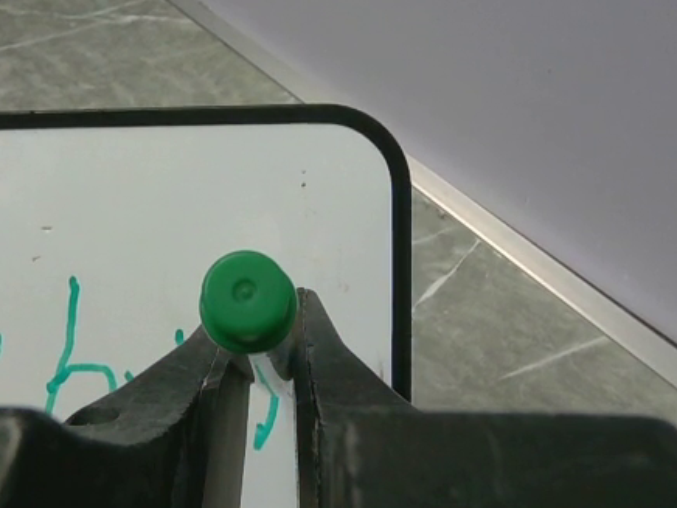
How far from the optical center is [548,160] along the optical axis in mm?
372

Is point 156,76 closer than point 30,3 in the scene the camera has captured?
Yes

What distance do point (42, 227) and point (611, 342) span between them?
0.307m

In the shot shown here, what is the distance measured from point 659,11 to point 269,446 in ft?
0.809

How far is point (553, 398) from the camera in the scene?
1.106 ft

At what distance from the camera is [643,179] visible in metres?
0.330

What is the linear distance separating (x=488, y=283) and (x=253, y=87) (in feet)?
0.831

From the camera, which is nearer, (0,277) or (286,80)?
(0,277)

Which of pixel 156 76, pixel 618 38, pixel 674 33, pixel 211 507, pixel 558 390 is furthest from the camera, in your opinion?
pixel 156 76

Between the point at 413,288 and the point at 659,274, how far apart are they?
0.137 meters

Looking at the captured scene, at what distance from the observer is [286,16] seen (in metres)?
0.496

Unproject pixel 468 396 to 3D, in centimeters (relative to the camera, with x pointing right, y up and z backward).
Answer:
(6.9, -7.7, -33.8)

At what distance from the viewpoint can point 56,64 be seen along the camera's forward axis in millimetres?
527

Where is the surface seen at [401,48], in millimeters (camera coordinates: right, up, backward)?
(42, 140, -414)

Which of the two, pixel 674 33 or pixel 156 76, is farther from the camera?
pixel 156 76

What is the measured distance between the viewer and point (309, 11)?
470 mm

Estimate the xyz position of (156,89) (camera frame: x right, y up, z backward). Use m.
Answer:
(-0.154, 0.139, -0.501)

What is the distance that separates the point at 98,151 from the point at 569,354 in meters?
0.277

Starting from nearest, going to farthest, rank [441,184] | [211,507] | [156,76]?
1. [211,507]
2. [441,184]
3. [156,76]

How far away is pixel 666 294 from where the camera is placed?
0.360 meters

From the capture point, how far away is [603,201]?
1.175ft

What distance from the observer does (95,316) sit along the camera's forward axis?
19.1 cm

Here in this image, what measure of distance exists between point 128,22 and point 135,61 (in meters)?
0.066
